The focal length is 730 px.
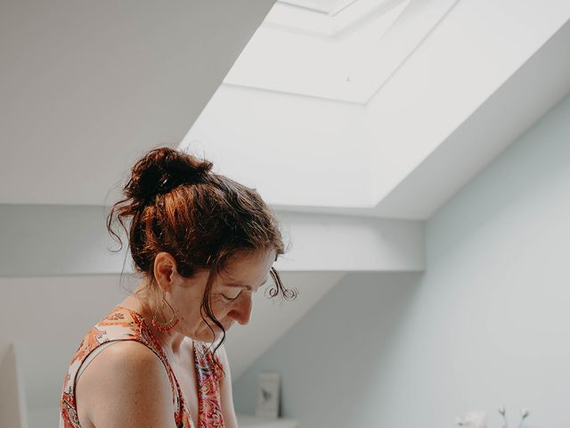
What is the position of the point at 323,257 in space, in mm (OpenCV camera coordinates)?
(146, 163, 2756)

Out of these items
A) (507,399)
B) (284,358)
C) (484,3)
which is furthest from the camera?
(284,358)

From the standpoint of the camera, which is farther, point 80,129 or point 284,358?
point 284,358

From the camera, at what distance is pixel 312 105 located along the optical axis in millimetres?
2619

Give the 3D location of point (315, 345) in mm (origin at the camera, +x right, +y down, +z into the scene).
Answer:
(147, 631, 3502)

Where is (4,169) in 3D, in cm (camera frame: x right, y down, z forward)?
(-72, -11, 188)

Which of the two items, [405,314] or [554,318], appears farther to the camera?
[405,314]

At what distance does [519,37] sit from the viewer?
7.12ft

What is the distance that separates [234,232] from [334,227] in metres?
1.76

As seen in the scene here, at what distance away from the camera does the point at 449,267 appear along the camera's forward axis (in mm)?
2895

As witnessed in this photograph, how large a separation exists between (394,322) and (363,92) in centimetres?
102

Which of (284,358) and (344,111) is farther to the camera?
(284,358)

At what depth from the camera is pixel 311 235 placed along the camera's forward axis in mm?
2730

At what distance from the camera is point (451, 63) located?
2.38m

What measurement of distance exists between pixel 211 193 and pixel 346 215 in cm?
180

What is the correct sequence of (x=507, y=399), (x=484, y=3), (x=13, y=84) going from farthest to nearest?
1. (x=507, y=399)
2. (x=484, y=3)
3. (x=13, y=84)

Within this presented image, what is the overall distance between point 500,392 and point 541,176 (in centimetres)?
80

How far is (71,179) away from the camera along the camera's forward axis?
79.6 inches

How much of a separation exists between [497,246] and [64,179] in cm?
155

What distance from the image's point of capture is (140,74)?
1.71 meters

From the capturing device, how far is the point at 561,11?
2051 mm

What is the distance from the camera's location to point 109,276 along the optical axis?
103 inches

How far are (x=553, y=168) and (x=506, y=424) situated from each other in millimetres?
938
